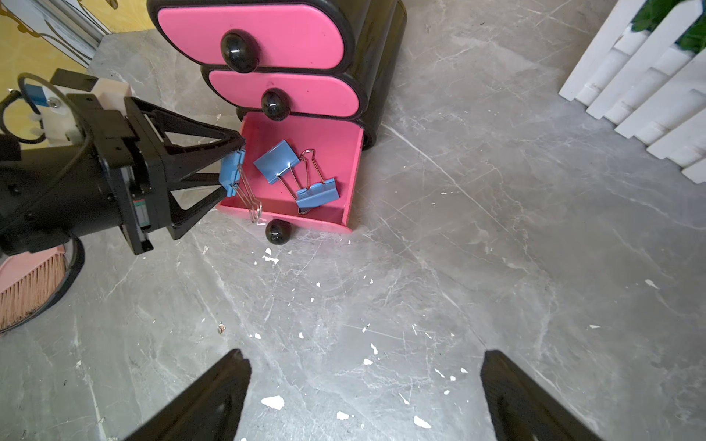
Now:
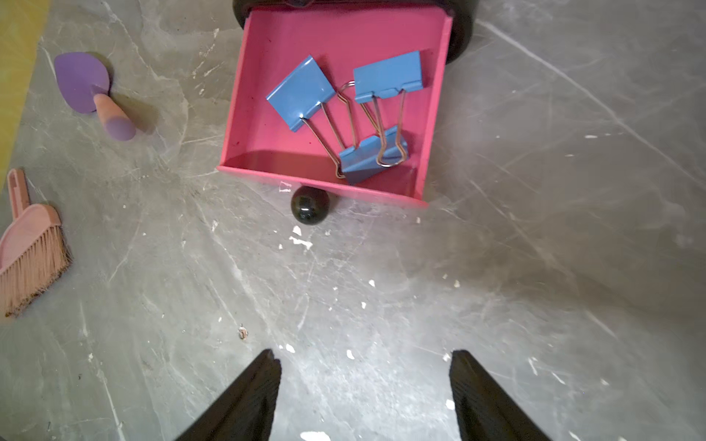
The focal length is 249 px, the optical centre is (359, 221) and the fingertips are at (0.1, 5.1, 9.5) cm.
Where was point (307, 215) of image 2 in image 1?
[276, 238]
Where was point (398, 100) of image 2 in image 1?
[335, 166]
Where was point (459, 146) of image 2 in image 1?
[374, 197]
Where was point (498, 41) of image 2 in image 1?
[397, 138]
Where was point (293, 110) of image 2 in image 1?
[271, 171]
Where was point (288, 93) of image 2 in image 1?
[268, 160]
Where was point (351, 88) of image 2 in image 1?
[308, 153]
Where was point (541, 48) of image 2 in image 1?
[418, 144]
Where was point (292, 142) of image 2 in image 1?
[269, 192]
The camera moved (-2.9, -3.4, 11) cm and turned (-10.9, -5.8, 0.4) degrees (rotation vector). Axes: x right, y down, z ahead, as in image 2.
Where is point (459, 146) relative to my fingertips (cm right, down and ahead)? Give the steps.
Same point in image 1: (374, 197)
Lens distortion: small
Corrected for the turn = (374, 197) rotated by (10.9, 5.8, -0.4) degrees = (400, 147)
Shift in x = 400 − 459 = -59 px
Pixels from centre = 400 − 359 = 41 px
Depth = (focal length × move right − pixels from centre × move ahead) / shift = (249 × (-2.9) − 41 × 11) / (-59) = (-722.1 − 451) / (-59) = -1173.1 / (-59) = 19.9 cm
Right of the camera ≈ 7.9 cm
Down from the camera ≈ -5.6 cm
Offset = (right, down, depth) − fingertips = (7.9, -5.6, 19.9) − (0.1, 5.1, 9.5) = (7.8, -10.7, 10.4) cm
Between the fingers? no
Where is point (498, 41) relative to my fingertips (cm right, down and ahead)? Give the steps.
Same point in image 1: (397, 138)
Lens distortion: small
Corrected for the turn = (397, 138) rotated by (10.9, 5.8, -0.4) degrees = (427, 78)
Shift in x = 427 − 498 = -71 px
Pixels from centre = 427 − 359 = 68 px
Depth = (focal length × move right − pixels from centre × move ahead) / shift = (249 × (-2.9) − 68 × 11) / (-71) = (-722.1 − 748) / (-71) = -1470.1 / (-71) = 20.7 cm
Right of the camera ≈ 11.5 cm
Down from the camera ≈ -14.0 cm
Offset = (right, down, depth) − fingertips = (11.5, -14.0, 20.7) − (0.1, 5.1, 9.5) = (11.4, -19.1, 11.2) cm
Between the fingers? no
